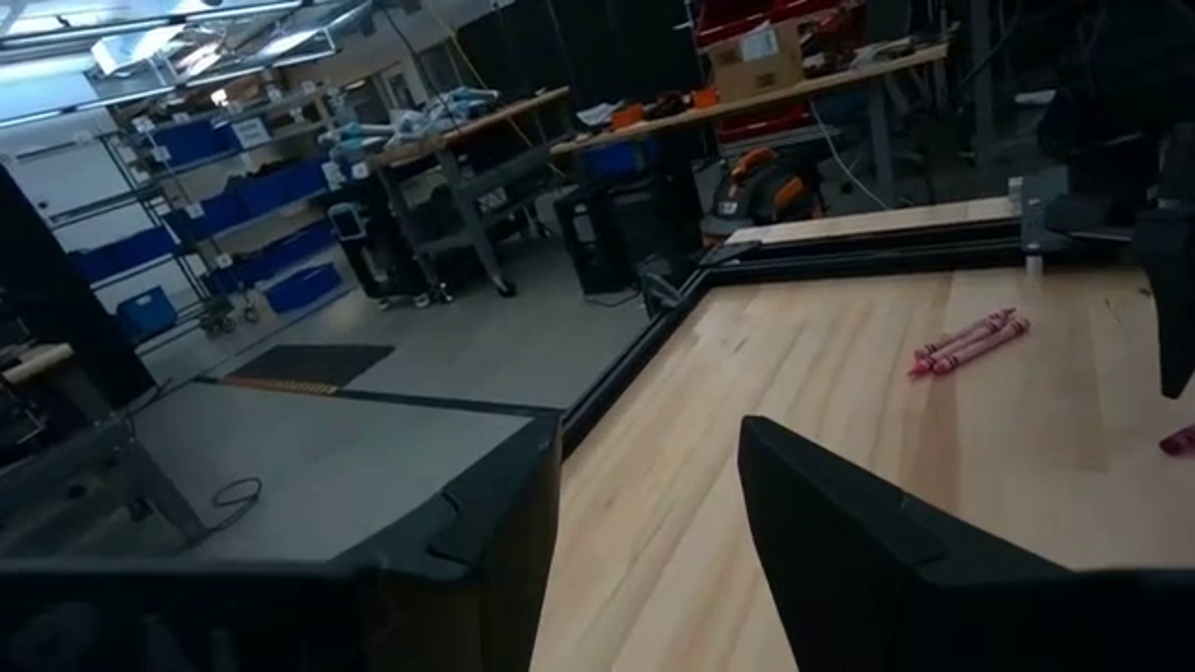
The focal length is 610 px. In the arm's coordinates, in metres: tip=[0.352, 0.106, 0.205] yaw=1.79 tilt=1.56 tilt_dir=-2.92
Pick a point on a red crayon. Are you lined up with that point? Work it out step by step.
Red crayon: at (943, 364)
Spot straight below the gripper: below the image
Offset right in the image ≈ 0.194 m
Offset up in the image ≈ 0.306 m
Image right, in the arm's axes = (cos(yaw), sin(yaw)) = (cos(1.79), sin(1.79)) = (-0.217, 0.976)
Image up, in the arm's axes = (-sin(yaw), cos(yaw)) = (-0.976, -0.217)
Move = offset right * image right + offset up * image up = 0.194 * (-0.217, 0.976) + 0.306 * (-0.976, -0.217) = (-0.341, 0.123) m
New position = tip + move = (0.352, 0.106) + (-0.341, 0.123) = (0.011, 0.229) m
Distance to move = sqrt((-0.341)^2 + 0.123^2) = 0.363 m
Lined up (within 0.02 m)? 0.363 >= 0.02, so no
